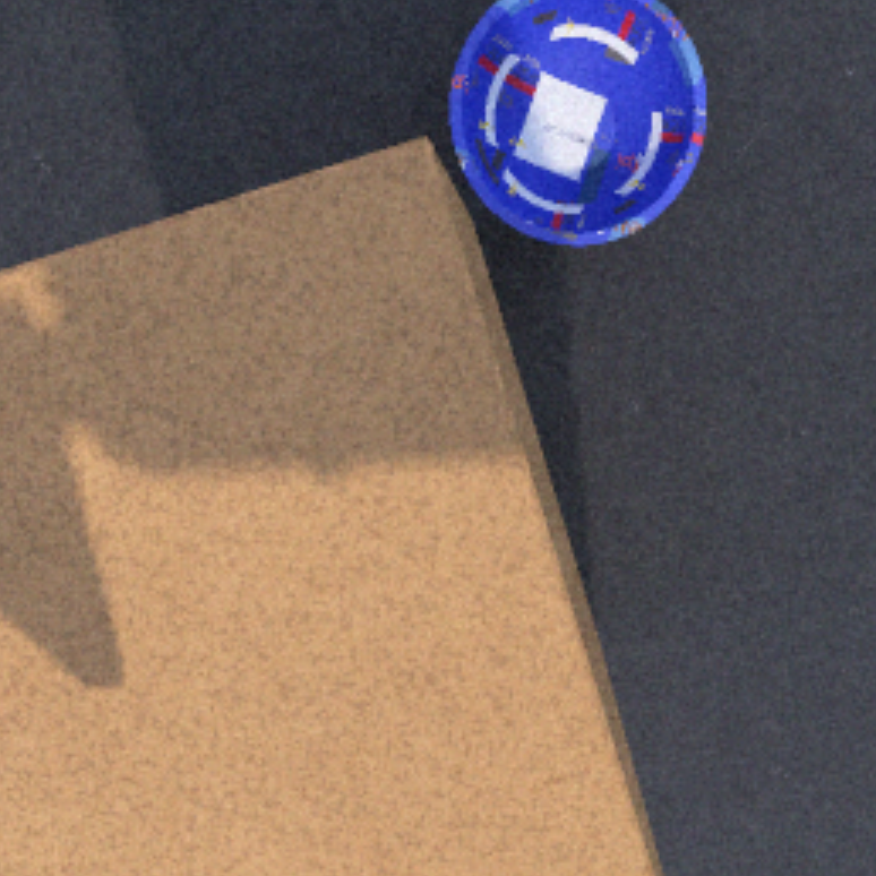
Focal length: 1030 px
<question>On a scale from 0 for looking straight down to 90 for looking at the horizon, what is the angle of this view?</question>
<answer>10°</answer>
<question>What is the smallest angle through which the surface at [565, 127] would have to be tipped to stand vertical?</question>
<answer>90°</answer>
